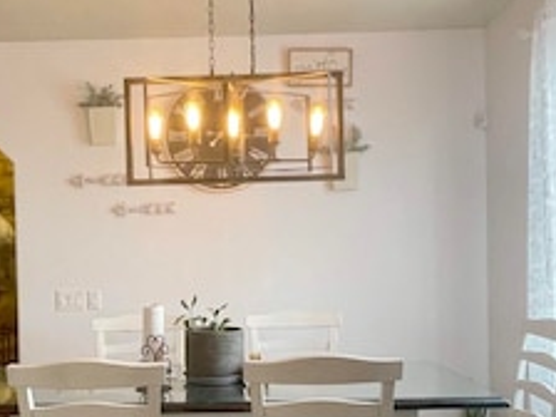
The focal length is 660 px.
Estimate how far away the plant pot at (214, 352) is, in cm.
252.9
